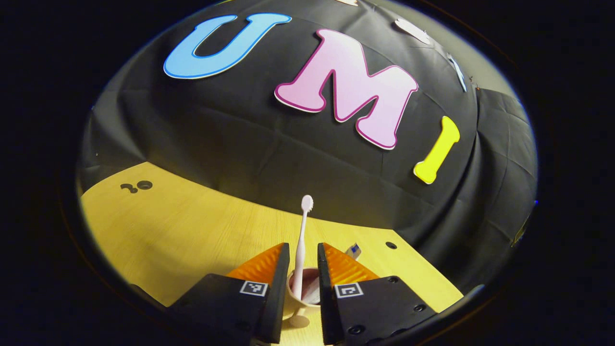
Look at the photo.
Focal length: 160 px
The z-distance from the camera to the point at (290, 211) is 46 centimeters.
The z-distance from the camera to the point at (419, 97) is 33 centimeters.
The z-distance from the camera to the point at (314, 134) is 35 centimeters.
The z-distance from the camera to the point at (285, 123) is 33 centimeters.
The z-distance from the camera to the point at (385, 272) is 29 centimeters.
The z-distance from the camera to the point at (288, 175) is 39 centimeters.
